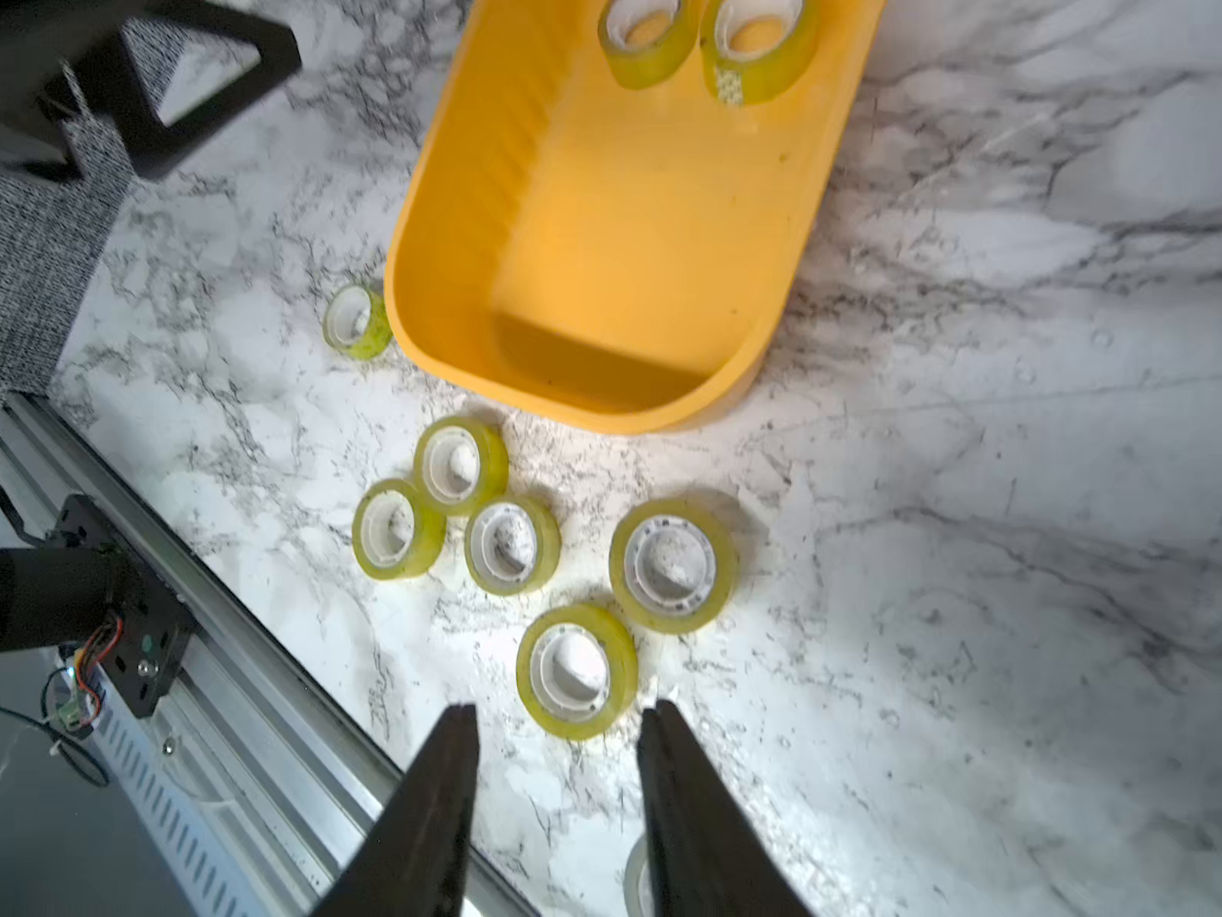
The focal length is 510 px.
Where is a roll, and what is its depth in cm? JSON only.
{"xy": [579, 654], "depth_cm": 22.8}
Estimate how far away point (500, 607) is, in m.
0.250
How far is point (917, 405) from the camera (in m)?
0.189
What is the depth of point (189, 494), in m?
0.374
